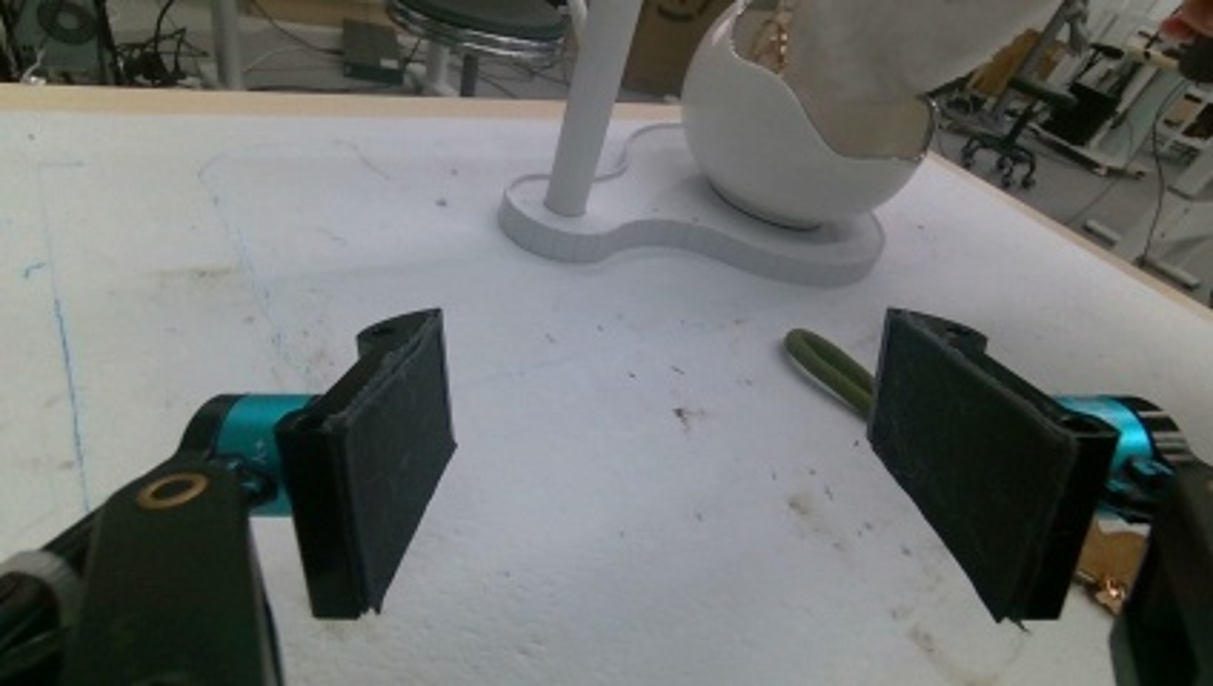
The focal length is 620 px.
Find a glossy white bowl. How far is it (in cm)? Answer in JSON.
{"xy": [805, 167], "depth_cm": 30.0}
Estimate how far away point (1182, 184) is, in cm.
214.5
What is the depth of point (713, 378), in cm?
25.0
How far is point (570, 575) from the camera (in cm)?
16.8
